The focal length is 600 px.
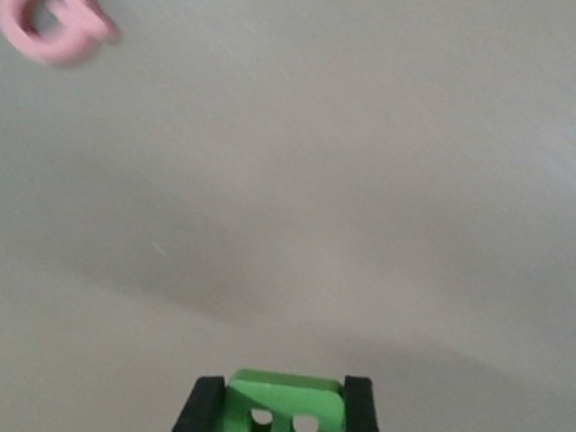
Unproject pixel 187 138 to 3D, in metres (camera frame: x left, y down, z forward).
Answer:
(0.037, -0.028, 0.220)

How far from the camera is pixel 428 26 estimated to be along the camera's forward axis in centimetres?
20.1

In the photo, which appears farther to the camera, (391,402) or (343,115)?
(391,402)

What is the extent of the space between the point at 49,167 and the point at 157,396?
100mm

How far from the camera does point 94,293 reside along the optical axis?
9.37 inches

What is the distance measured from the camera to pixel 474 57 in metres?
0.20

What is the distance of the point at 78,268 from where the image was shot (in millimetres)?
237

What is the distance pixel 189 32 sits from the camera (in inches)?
8.32

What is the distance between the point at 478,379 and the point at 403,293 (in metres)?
0.05

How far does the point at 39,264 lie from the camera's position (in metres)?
0.24

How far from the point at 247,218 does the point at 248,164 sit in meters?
0.02

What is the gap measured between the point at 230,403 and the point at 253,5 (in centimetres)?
13.2

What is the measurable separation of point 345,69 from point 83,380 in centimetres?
16.3

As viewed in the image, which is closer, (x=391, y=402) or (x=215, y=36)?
(x=215, y=36)

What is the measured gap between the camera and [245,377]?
158 mm

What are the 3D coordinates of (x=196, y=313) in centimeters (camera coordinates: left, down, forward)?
(3.5, 3.8, 23.5)

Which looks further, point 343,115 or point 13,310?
point 13,310

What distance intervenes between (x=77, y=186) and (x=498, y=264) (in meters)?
0.16

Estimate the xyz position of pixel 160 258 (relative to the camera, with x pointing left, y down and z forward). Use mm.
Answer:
(49, 16, 231)

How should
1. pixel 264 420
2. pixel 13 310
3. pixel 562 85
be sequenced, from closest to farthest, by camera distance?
pixel 264 420 → pixel 562 85 → pixel 13 310

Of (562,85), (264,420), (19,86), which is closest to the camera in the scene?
(264,420)

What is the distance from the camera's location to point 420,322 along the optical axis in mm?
225

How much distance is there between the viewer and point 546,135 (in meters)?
0.20
